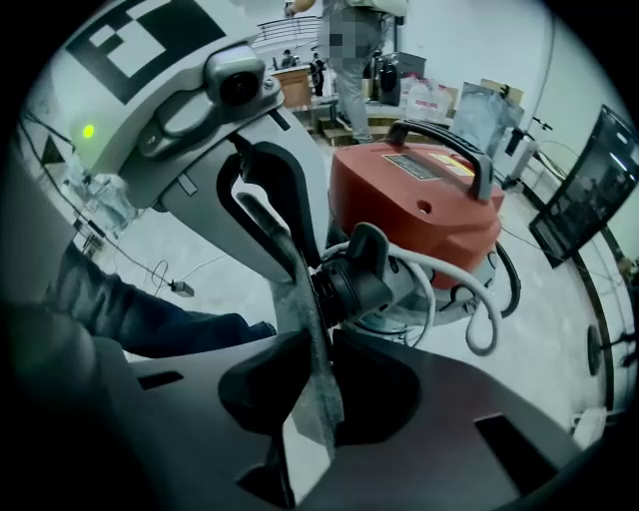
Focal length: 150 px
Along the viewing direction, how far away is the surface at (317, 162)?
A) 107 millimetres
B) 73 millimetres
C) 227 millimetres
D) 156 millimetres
A

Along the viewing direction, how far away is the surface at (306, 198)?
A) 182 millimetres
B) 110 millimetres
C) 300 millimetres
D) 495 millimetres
B

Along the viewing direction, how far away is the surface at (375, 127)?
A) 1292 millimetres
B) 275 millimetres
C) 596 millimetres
A

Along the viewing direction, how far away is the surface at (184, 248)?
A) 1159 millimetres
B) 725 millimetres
B

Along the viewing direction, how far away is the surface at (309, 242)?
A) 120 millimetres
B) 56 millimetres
A

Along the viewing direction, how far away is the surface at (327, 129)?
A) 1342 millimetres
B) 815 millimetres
A

